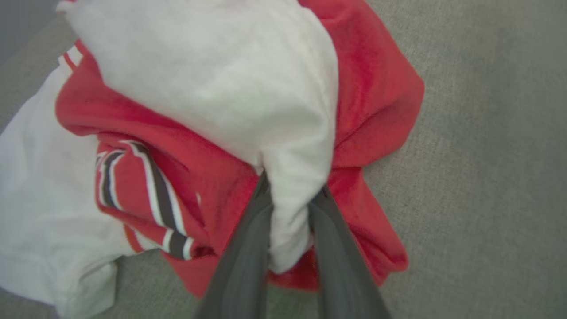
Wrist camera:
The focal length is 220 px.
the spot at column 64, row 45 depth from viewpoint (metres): 0.170
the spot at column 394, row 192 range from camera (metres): 0.128
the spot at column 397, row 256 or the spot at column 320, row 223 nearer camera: spot at column 320, row 223
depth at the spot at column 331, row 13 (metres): 0.114
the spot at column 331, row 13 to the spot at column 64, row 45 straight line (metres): 0.216
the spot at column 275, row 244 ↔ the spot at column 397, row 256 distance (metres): 0.060
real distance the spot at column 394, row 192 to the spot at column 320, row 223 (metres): 0.079
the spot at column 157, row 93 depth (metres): 0.088
